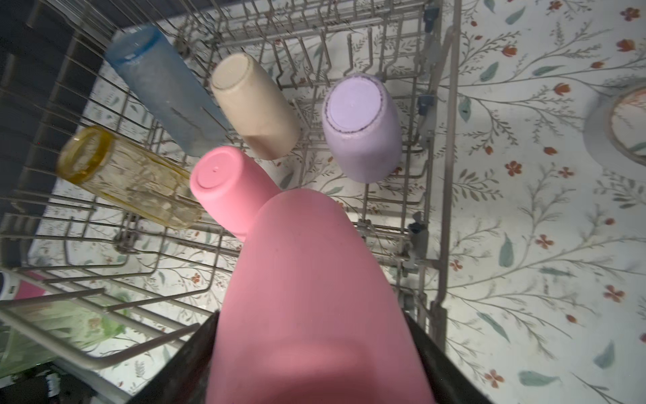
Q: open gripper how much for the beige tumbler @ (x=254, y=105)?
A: roughly 6.6 centimetres
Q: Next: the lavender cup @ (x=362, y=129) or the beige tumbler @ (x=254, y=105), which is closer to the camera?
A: the lavender cup
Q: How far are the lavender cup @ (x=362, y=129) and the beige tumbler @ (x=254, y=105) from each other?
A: roughly 12.8 centimetres
